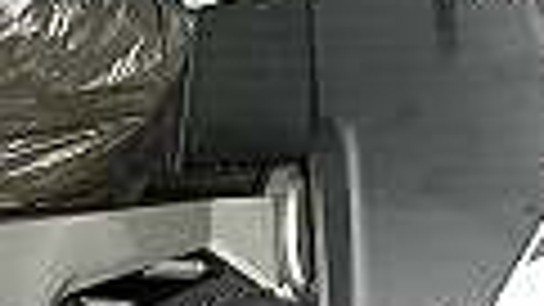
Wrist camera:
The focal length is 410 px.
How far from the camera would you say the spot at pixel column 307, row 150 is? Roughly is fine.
approx. 0.45 m
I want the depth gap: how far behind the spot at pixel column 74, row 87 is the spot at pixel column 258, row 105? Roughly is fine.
approx. 0.24 m
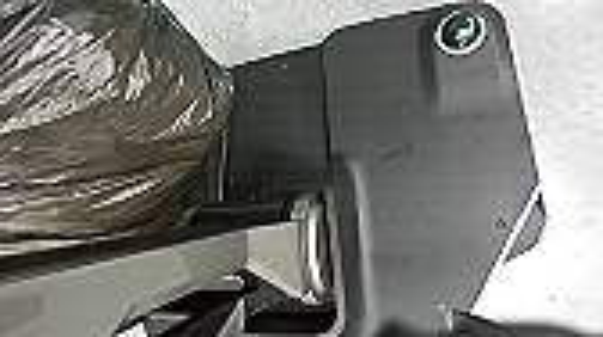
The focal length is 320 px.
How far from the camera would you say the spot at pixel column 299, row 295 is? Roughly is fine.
approx. 0.32 m
